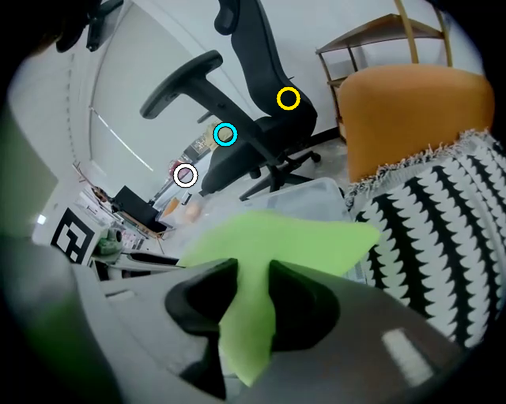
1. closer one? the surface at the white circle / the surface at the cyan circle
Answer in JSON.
{"estimate": "surface at the cyan circle"}
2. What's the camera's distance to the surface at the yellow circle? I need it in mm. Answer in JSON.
{"estimate_mm": 339}
